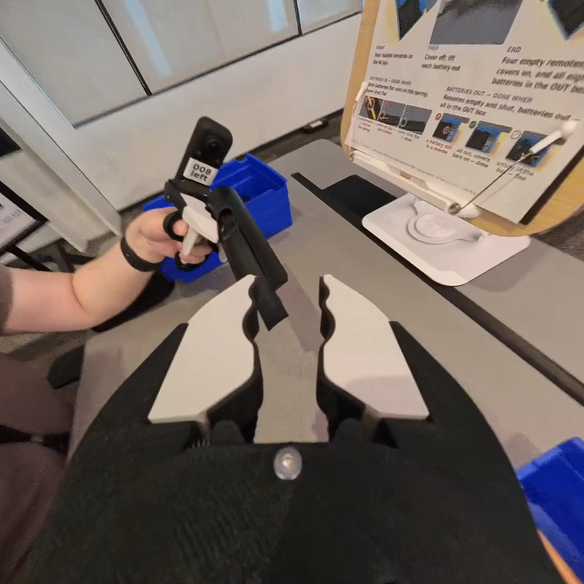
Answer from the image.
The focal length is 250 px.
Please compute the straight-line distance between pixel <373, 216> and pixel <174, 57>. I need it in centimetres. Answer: Around 273.6 centimetres
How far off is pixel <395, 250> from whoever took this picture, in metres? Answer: Around 0.425 metres
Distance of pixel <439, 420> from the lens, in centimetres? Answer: Around 6.2 centimetres
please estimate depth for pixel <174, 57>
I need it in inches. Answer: Around 83.1 inches
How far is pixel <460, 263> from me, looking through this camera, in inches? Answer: Around 14.8 inches
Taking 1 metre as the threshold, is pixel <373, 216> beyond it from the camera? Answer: No
